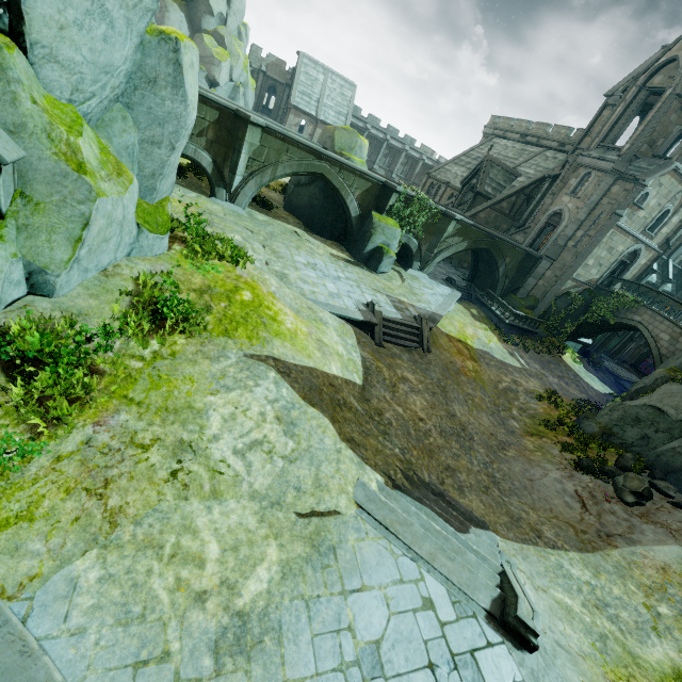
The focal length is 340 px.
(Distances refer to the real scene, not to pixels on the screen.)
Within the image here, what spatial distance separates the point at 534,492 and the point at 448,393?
4773 mm

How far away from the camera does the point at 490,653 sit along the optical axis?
20.0 feet

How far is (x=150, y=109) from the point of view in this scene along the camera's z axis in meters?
8.77

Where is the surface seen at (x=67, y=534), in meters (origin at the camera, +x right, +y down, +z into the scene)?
(-3.90, 2.76, 4.86)

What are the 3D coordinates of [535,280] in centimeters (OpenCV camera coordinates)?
(1672, -518, 2931)

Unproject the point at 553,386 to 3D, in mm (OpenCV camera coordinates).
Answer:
(14573, 3104, 23375)

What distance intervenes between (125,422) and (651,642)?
42.5 ft

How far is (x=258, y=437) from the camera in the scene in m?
7.25

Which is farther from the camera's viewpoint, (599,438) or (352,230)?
(352,230)

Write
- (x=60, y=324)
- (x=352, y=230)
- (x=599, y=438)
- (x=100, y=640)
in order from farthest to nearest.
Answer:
(x=352, y=230), (x=599, y=438), (x=60, y=324), (x=100, y=640)

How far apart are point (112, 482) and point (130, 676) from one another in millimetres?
2525

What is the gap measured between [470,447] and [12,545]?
12715mm

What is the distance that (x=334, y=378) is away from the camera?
35.9 feet

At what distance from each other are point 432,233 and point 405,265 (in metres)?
3.01

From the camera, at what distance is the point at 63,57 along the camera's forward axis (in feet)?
22.1

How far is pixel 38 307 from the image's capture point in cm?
691

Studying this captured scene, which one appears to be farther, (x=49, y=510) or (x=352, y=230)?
(x=352, y=230)

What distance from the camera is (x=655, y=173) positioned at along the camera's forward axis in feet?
77.6

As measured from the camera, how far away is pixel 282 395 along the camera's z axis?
822cm

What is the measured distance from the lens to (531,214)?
33344 millimetres

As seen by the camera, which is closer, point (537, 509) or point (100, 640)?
point (100, 640)

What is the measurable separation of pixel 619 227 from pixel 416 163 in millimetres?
39663

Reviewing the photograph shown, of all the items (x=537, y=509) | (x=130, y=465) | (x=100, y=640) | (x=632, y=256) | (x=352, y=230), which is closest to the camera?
(x=100, y=640)
